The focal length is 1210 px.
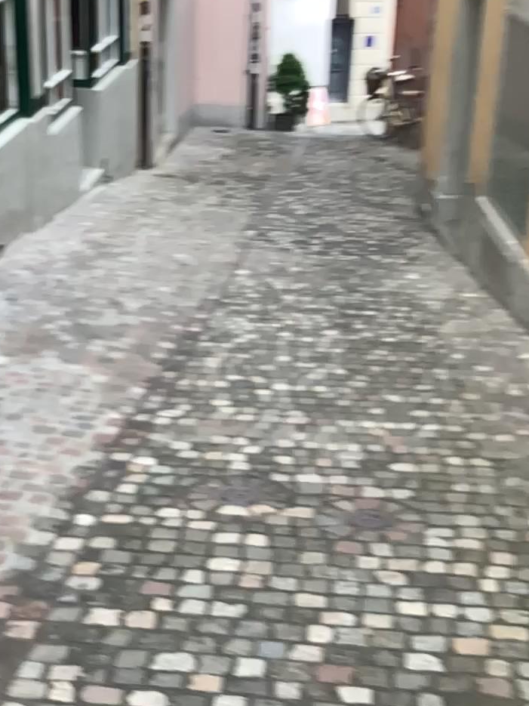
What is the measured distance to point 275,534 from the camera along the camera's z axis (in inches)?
151

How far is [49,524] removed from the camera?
3795 millimetres

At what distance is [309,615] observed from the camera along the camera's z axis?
131 inches

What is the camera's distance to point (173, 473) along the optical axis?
4283 mm

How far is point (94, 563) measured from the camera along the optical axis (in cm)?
356
